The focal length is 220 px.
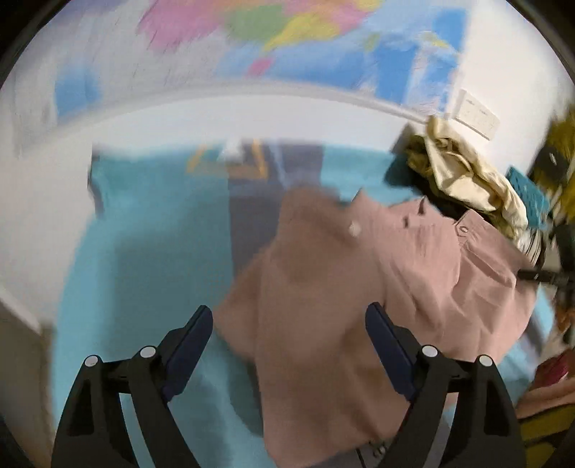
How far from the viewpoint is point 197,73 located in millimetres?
220

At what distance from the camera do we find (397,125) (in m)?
0.36

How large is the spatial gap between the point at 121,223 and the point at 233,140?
215mm

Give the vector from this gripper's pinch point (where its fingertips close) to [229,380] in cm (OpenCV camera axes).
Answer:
(-4.8, 7.5, 1.7)

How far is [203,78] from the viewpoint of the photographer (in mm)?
229

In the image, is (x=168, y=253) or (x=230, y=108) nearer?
(x=168, y=253)

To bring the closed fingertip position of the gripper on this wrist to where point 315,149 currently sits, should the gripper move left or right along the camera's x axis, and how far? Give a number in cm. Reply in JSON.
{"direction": "right", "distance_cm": 4.6}

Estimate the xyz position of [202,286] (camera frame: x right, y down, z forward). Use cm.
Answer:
(-8.6, 4.2, 20.5)

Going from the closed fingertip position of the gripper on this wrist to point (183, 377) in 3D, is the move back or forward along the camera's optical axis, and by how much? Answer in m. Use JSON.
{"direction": "back", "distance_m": 0.061}

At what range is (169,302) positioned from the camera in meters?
0.19

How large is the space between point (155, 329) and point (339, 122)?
39.8cm

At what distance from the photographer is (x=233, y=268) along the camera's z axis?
226 millimetres

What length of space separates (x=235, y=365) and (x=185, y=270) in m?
0.11

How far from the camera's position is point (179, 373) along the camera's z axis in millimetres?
67

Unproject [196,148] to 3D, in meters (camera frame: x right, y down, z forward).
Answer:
(-0.147, -0.150, 0.305)

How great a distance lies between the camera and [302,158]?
1.172 feet

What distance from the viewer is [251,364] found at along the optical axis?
0.523 ft

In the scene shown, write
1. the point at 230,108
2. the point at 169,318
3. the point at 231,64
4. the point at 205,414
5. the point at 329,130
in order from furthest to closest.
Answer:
the point at 329,130, the point at 230,108, the point at 231,64, the point at 169,318, the point at 205,414

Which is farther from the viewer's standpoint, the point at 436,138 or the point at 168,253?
the point at 436,138

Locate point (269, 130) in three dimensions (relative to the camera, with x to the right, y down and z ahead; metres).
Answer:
(-0.032, -0.182, 0.323)

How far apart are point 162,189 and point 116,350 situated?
0.855ft

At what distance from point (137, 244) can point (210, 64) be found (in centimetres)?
26.2

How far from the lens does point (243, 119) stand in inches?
11.71

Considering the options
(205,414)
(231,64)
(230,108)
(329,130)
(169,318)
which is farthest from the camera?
(329,130)

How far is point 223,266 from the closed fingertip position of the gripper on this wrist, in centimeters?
11.7

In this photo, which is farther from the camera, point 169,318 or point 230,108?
point 230,108

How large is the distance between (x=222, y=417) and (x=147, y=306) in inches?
4.96
